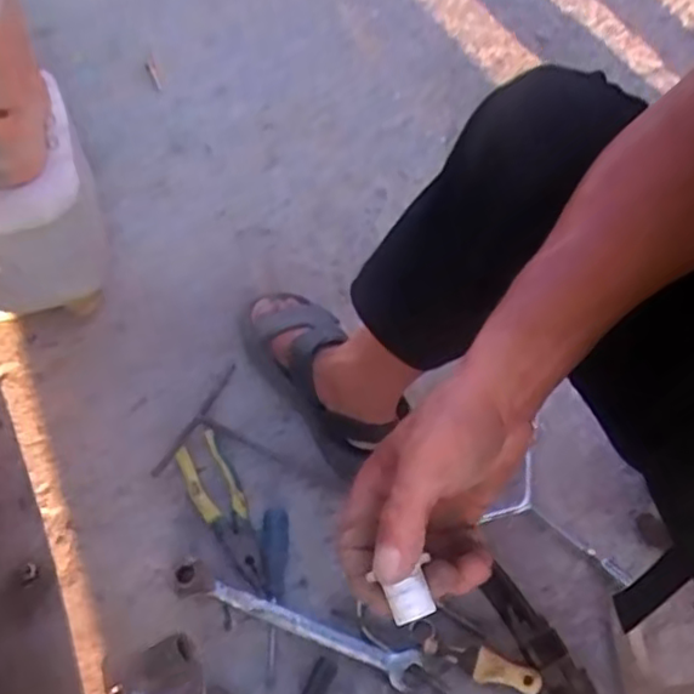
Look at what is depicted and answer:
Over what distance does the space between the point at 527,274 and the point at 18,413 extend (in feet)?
2.289

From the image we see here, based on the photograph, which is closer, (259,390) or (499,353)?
(499,353)

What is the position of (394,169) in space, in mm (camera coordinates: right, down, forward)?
(80, -296, 1238)

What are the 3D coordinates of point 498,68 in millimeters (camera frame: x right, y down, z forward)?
(283, -522, 1393)

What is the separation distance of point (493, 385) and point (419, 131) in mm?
971

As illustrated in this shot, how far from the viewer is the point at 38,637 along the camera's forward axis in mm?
761

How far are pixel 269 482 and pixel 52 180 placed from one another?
409 mm

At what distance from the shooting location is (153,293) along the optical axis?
3.290 feet

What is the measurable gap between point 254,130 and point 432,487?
100.1 centimetres

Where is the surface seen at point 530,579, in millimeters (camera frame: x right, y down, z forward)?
(203, 256, 819)

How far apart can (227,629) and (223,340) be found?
0.371 m

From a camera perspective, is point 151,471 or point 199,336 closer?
point 151,471

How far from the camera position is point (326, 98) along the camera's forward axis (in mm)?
1291

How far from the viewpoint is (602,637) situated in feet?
2.563

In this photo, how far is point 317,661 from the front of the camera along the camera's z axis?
0.756 metres

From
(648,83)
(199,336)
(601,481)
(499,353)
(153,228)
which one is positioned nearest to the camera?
(499,353)

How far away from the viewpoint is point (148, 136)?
4.031ft

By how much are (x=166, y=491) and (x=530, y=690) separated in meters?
0.444

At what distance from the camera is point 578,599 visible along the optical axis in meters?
0.813

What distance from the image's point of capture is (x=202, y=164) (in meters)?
1.195

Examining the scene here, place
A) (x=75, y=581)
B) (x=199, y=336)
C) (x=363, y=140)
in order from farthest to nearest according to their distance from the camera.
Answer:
(x=363, y=140)
(x=199, y=336)
(x=75, y=581)

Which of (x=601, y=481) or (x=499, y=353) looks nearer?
(x=499, y=353)

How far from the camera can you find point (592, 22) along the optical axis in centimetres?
150.0
